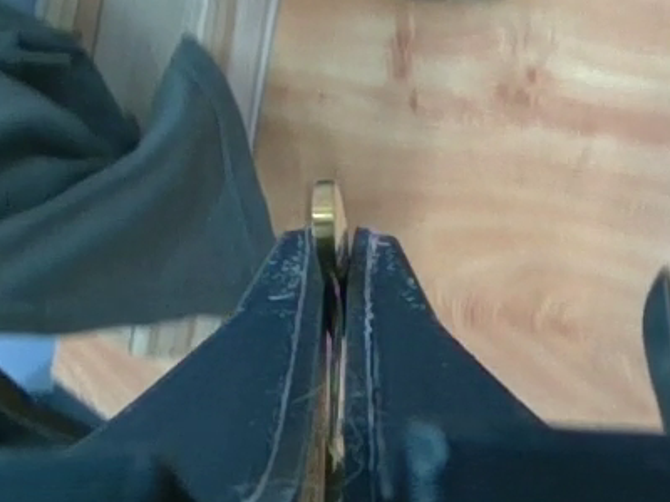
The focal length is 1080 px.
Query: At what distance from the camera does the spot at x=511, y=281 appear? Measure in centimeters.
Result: around 50.4 centimeters
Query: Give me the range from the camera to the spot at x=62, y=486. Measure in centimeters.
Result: around 3.5 centimeters
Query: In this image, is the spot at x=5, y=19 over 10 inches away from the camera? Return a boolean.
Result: true
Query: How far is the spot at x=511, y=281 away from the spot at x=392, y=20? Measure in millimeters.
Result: around 165 millimeters
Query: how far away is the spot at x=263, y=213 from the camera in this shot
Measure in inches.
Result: around 22.8 inches
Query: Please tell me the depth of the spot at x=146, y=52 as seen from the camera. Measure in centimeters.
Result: around 75.3 centimeters
